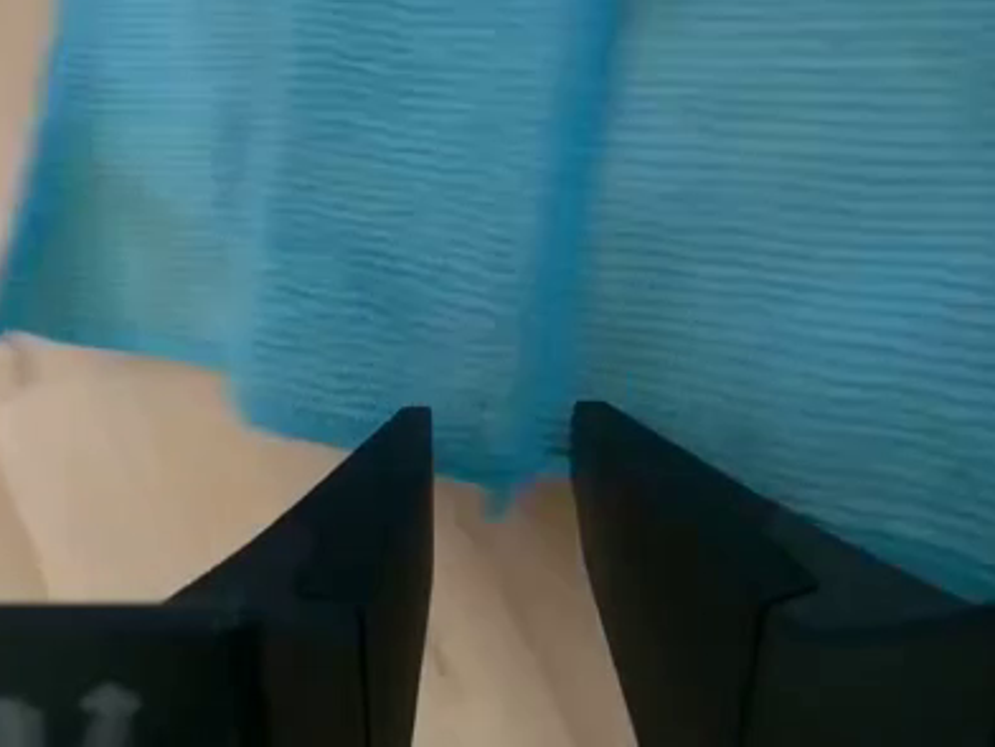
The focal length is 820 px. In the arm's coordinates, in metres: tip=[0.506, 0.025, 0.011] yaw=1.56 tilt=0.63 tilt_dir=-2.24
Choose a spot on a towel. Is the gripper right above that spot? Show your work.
Towel: pixel (699, 125)
Spot straight below the gripper: (513, 437)
Error right in the image: about 0.026 m
Error up in the image: about 0.040 m
Image right, in the arm's axes = (cos(yaw), sin(yaw)) = (cos(1.56), sin(1.56)) = (0.011, 1.000)
Image up, in the arm's axes = (-sin(yaw), cos(yaw)) = (-1.000, 0.011)
Move = error right * image right + error up * image up = 0.026 * (0.011, 1.000) + 0.040 * (-1.000, 0.011) = (-0.040, 0.026) m
Goal = tip + move = (0.506, 0.025) + (-0.040, 0.026) = (0.466, 0.051) m
Distance to move = sqrt((-0.040)^2 + 0.026^2) = 0.048 m
Lined up (within 0.02 m)? 0.048 >= 0.02, so no
